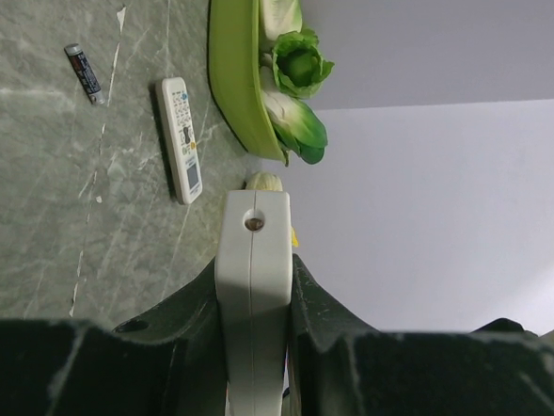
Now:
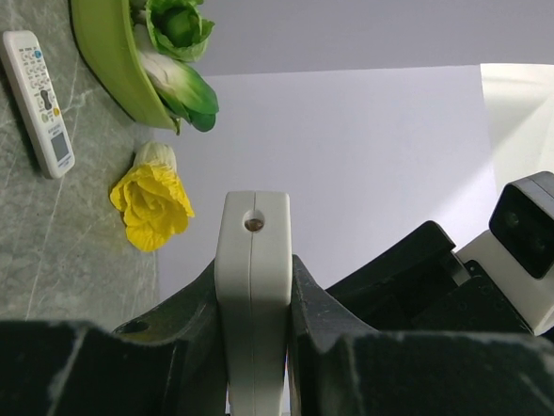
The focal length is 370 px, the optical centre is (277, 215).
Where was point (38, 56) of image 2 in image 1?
[184, 98]
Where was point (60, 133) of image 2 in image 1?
[194, 164]
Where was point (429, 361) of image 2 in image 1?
on the gripper
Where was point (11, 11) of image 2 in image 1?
[167, 62]
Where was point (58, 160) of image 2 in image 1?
[190, 188]
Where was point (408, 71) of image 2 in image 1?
[532, 103]
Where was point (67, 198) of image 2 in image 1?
[191, 221]
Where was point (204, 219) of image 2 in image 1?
[303, 249]
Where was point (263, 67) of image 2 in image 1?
[371, 101]
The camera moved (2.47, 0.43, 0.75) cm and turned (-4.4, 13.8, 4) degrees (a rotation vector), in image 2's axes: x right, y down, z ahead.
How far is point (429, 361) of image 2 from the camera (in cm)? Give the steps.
In image 1: it moves with the camera, so can't triangulate
Depth by eye ≈ 3.6 cm
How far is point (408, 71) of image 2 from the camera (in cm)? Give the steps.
In image 1: (532, 103)
Lens distortion: small
Without the rotation = (532, 103) rotated by (4.4, -13.8, -4) degrees = (414, 74)
Parallax in x = 414 - 408 = 6 px, too small to triangulate
Depth by eye ≈ 99.1 cm
